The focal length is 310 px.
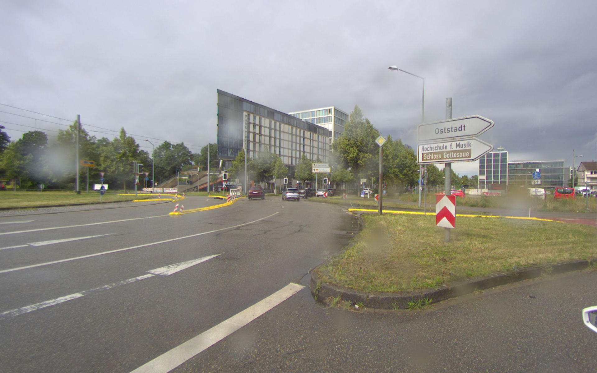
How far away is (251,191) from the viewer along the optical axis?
3270 cm

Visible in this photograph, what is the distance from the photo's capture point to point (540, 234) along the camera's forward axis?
851 cm

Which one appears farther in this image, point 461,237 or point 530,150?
point 461,237

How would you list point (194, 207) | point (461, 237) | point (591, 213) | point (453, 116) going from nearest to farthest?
point (453, 116), point (461, 237), point (194, 207), point (591, 213)

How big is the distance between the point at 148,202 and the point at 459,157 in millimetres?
18399

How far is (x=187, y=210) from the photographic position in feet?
48.9

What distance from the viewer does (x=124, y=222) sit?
10540 mm

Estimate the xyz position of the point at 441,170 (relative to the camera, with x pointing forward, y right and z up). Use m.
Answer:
(7.68, 3.54, 0.43)

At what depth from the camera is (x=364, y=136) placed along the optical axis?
159 feet

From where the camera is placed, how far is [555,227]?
406 inches

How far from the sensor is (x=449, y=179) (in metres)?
7.51

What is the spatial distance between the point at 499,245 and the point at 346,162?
43.9 meters

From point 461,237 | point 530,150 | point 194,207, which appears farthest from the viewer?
point 194,207

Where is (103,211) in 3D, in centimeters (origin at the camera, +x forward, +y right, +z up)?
(1352, -872, -96)

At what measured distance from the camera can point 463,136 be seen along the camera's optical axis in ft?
23.2

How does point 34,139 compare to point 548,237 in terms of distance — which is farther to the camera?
point 34,139

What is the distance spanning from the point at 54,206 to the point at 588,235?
66.5 feet

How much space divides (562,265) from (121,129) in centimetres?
6989

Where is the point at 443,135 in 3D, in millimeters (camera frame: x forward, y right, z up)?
(7411, 3450, 1237)

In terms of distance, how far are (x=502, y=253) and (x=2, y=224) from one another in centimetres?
1284

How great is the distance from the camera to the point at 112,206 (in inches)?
624

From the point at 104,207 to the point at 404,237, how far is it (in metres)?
14.7

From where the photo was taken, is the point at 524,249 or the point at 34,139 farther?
the point at 34,139
